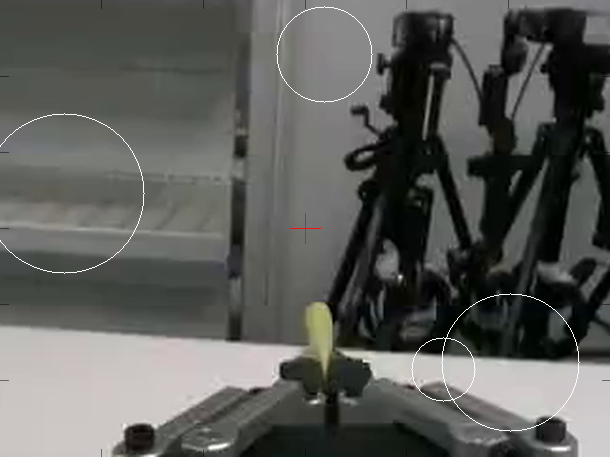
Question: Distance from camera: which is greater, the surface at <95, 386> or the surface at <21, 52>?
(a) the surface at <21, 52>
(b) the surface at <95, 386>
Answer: a

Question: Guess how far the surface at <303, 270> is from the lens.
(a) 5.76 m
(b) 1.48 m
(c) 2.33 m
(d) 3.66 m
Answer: b

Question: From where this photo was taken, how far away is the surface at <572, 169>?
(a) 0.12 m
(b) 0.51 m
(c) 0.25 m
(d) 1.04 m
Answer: d

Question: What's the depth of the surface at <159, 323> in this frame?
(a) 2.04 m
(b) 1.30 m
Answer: b

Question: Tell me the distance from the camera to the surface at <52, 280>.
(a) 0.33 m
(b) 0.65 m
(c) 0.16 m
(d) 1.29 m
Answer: d

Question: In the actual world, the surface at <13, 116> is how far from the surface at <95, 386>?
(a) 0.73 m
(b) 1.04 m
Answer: b

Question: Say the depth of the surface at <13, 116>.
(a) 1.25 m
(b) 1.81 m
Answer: a

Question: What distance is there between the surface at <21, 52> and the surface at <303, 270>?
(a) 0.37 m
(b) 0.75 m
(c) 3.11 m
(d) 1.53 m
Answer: b

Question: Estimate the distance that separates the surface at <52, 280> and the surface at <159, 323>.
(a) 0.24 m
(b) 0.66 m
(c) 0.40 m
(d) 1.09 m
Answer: a

